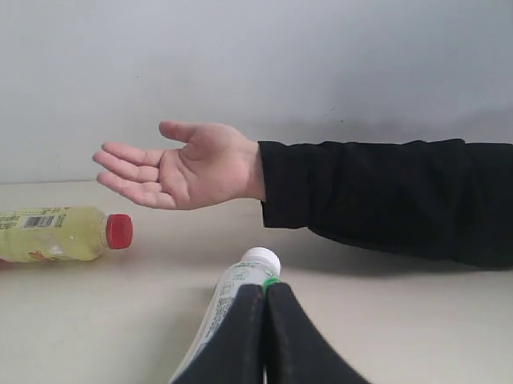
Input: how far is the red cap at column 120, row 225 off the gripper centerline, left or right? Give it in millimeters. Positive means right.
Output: -155
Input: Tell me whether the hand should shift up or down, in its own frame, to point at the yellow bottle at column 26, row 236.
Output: down
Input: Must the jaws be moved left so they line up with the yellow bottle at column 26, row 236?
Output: yep
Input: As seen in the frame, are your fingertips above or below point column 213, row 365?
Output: above
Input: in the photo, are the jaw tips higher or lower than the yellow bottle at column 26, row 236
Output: lower
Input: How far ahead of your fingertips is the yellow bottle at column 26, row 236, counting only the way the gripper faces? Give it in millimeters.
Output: 335
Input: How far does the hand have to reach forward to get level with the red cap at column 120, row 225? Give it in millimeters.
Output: 354
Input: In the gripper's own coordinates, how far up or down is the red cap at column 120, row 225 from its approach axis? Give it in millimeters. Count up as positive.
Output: -133
